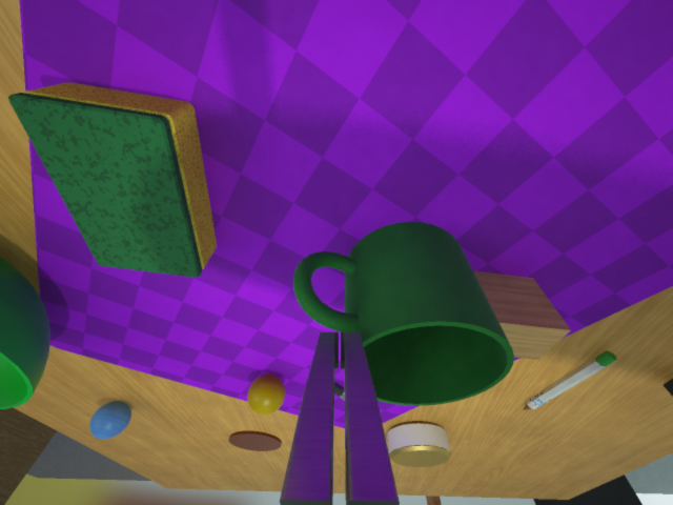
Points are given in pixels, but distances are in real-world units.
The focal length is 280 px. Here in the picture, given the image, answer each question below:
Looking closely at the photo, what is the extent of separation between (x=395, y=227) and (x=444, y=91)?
3.04 inches

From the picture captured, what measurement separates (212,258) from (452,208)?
0.170m

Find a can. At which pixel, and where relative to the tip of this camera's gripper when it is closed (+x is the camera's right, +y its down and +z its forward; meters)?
(417,444), offset (0.106, 0.213, 0.234)

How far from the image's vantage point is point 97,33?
0.123 metres

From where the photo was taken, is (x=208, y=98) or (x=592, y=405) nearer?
(x=208, y=98)

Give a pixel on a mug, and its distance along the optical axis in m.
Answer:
(412, 295), 0.134 m

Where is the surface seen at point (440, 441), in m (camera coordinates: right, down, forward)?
(0.139, 0.253, 0.374)

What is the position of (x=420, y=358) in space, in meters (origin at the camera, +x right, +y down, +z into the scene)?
(0.058, 0.074, 0.195)

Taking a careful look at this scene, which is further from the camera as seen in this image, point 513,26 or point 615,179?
point 615,179

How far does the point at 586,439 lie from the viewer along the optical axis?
41.5 centimetres

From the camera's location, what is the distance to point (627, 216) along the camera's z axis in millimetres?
173

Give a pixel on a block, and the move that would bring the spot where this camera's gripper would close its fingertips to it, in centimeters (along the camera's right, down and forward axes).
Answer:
(524, 314), offset (11.9, 0.0, 4.7)

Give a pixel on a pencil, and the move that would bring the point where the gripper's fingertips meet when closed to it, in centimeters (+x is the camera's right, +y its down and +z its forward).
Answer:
(571,380), offset (24.4, 9.5, 16.0)

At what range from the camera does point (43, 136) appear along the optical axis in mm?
121

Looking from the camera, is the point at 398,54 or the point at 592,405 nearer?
the point at 398,54

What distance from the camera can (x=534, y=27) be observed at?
0.118 meters

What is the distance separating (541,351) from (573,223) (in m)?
0.088

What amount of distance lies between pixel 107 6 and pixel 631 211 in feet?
0.962

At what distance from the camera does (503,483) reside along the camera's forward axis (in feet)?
1.934

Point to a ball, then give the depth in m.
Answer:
[266, 395], 0.286 m

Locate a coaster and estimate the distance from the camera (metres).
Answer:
(255, 441), 0.456 metres

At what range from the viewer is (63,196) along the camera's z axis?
140 millimetres

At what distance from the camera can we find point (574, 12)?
0.114 meters
